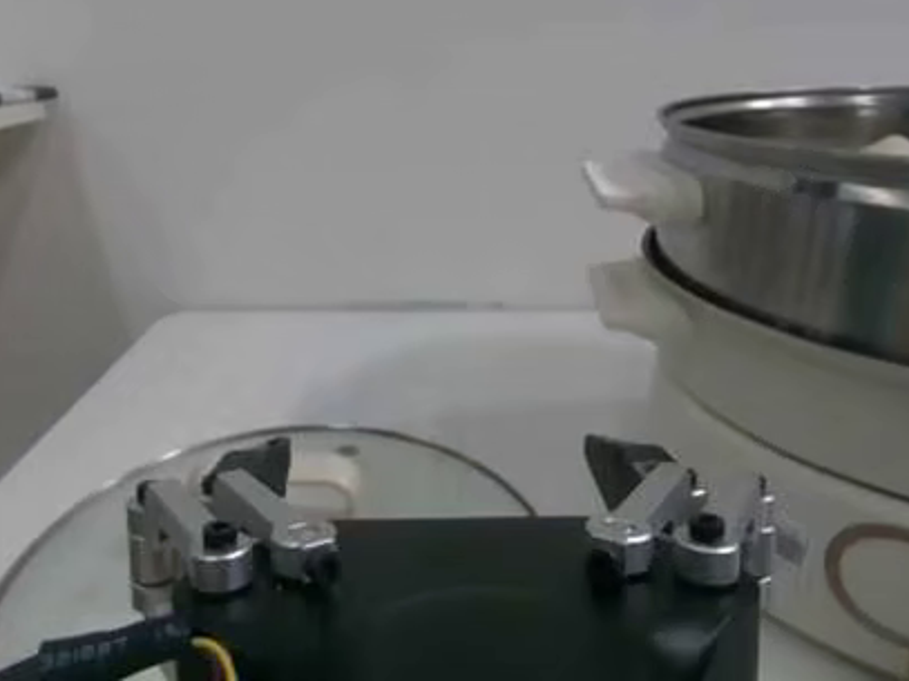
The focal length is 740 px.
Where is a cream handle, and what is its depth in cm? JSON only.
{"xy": [642, 186], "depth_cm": 33.4}
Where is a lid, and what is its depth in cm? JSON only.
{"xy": [54, 606], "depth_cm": 36.1}
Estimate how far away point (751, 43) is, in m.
0.619
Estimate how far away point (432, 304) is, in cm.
72.0
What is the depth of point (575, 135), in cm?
65.7
